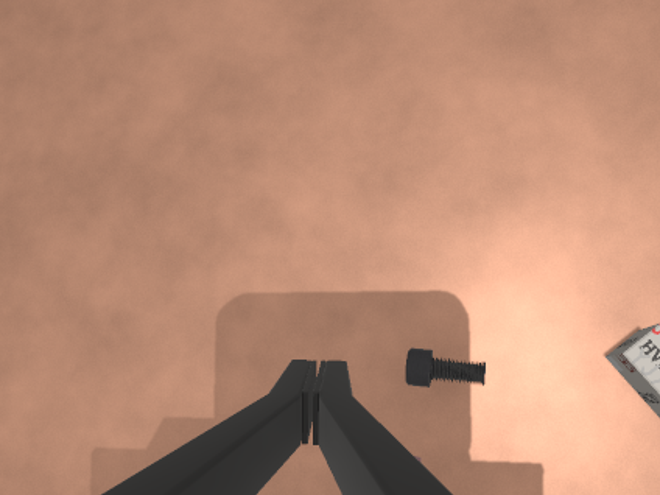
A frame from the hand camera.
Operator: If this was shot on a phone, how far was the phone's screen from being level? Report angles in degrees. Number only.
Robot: 19
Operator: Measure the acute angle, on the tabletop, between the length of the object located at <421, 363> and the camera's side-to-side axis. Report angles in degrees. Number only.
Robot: 6
